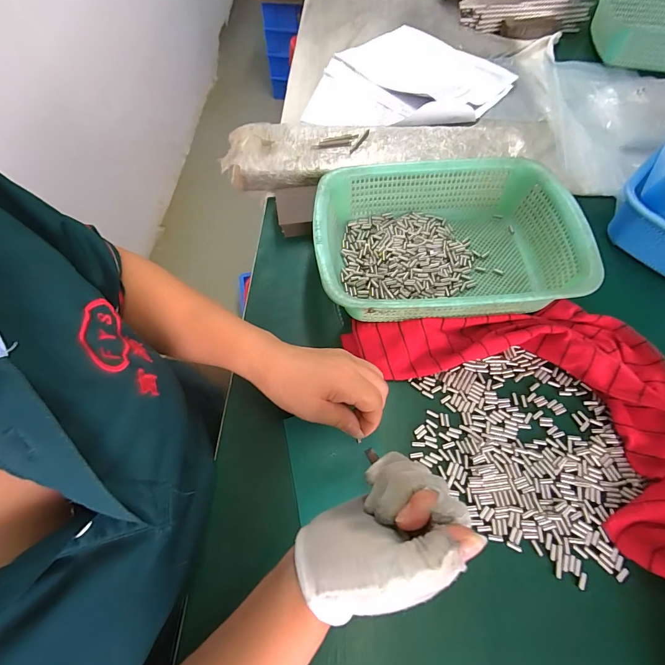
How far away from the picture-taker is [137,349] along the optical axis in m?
0.242

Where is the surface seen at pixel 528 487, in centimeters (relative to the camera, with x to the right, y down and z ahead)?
(19.2, 15.1, 33.8)

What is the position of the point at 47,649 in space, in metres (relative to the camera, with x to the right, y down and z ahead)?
(-0.130, 0.145, 0.162)

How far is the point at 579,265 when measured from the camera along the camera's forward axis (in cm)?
38.0

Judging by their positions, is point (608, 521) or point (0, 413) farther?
point (608, 521)

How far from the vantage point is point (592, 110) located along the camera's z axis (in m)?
0.609

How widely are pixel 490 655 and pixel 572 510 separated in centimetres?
14.4

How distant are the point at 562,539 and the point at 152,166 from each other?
1.704 m

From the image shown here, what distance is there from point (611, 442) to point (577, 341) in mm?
107

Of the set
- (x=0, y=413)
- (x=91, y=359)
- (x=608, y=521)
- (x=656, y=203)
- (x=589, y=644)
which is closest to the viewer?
(x=0, y=413)

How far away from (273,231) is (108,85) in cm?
115.5

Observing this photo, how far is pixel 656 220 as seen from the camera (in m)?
0.422

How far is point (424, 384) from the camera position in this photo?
0.390 m

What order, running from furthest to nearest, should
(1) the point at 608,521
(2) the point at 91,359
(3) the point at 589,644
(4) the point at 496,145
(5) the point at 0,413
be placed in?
(4) the point at 496,145, (1) the point at 608,521, (3) the point at 589,644, (2) the point at 91,359, (5) the point at 0,413

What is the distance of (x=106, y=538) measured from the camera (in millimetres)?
195

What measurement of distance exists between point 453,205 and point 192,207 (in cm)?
139.3

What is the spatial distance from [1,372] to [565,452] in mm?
440

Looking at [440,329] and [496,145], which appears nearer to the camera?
[440,329]

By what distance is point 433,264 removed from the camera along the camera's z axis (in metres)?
0.450

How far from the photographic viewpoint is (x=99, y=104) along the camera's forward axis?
3.858 feet

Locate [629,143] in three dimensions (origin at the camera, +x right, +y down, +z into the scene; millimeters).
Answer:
(492, -313, 578)

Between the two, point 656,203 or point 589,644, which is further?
point 656,203

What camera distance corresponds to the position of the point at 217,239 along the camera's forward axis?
1.589 m
